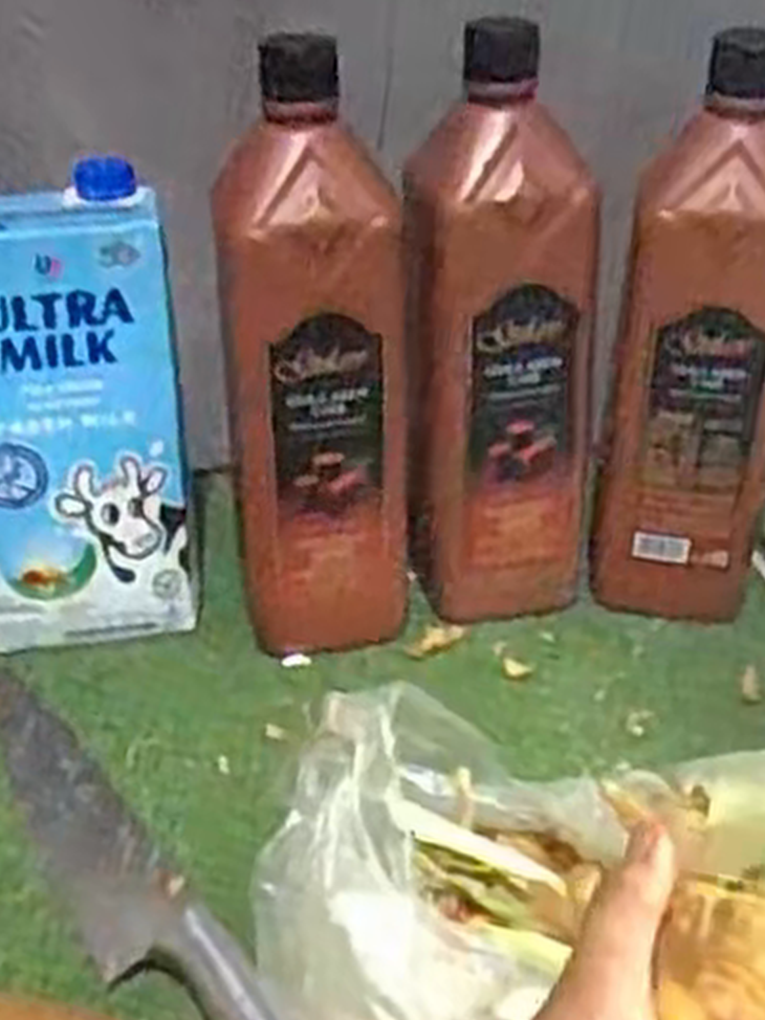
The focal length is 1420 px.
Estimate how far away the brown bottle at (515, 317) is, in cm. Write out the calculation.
Edges: (499, 13), (499, 617)
Real size ~ 26.0 cm
Size in pixels = 617 - 13 = 604 px
Distance = focal length * real size / size in pixels = 1420 * 26.0 / 604 = 61.1 cm
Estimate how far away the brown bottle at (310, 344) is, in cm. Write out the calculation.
Edges: (291, 32), (338, 652)
Real size ~ 25.7 cm
Size in pixels = sqrt((338 - 291)**2 + (652 - 32)**2) = 622 px
Distance = focal length * real size / size in pixels = 1420 * 25.7 / 622 = 58.7 cm
